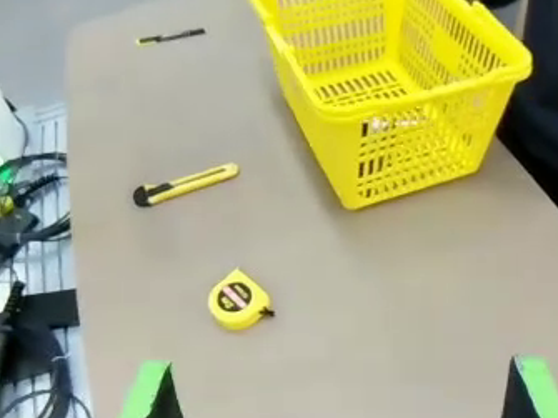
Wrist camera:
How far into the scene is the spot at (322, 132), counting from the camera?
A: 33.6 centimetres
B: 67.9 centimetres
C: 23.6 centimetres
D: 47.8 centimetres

B

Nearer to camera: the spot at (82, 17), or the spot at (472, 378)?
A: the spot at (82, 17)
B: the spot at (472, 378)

B

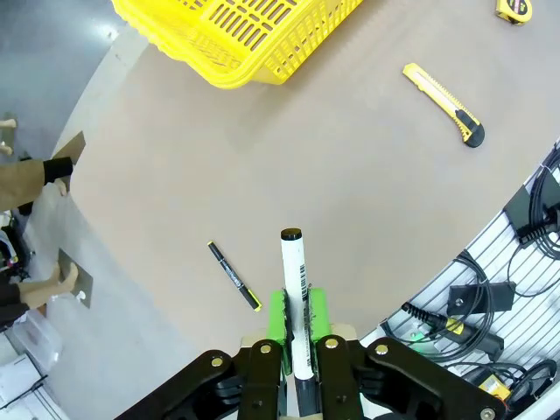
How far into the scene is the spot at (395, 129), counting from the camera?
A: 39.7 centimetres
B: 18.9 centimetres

A

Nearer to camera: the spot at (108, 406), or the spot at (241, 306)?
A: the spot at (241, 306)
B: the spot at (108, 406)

A

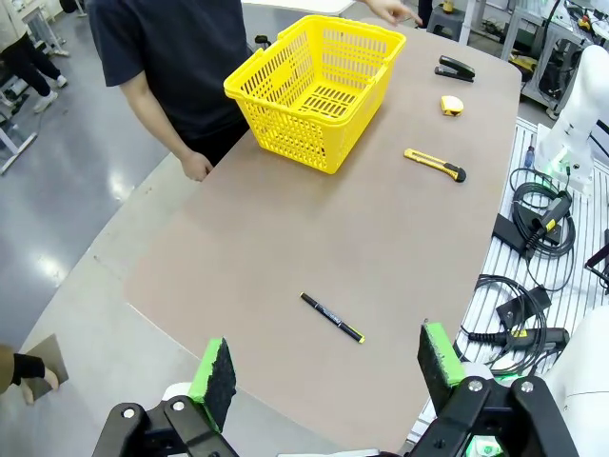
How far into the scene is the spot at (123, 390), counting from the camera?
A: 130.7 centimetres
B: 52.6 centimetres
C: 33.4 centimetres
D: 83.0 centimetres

A

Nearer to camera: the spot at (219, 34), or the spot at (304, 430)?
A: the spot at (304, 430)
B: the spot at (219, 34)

B

